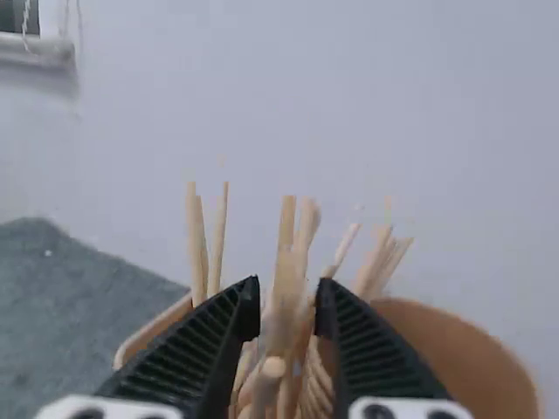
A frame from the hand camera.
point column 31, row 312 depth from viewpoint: 0.398 meters.
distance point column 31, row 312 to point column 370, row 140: 0.372 meters.
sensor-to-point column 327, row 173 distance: 0.354 meters.
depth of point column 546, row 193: 0.286 meters.
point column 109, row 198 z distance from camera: 0.472 meters.
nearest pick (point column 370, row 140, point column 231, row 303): Point column 231, row 303.
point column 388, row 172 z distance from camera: 0.330 meters.
